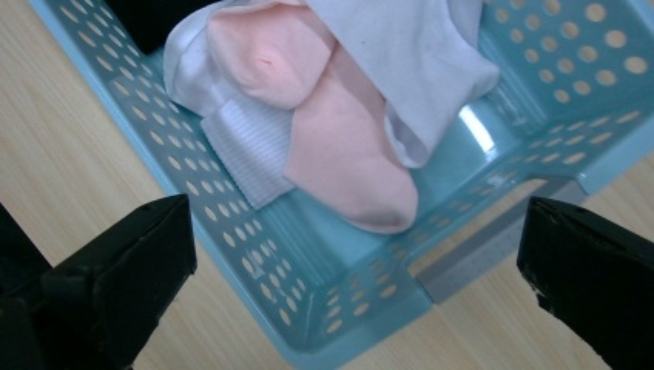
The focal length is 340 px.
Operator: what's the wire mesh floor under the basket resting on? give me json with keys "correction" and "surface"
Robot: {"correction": "there's no wire mesh floor, the basket is on a smooth surface", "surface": "light wood-grain"}
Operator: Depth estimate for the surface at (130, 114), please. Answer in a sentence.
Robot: The surface at (130, 114) sits 15.1 centimeters from the camera.
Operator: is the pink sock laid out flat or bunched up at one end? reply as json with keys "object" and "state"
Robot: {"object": "pink sock", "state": "bunched up at one end"}
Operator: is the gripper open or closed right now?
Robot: open, jaws wide apart
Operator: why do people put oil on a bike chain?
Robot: it cuts down friction and helps keep the chain from rusting.
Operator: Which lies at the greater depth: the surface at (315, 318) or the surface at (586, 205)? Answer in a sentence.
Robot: Out of the surface at (315, 318) and the surface at (586, 205), the one further from the camera is the surface at (586, 205).
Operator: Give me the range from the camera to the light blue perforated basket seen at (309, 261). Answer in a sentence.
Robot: The z-distance from the camera to the light blue perforated basket seen at (309, 261) is 22.5 centimeters.
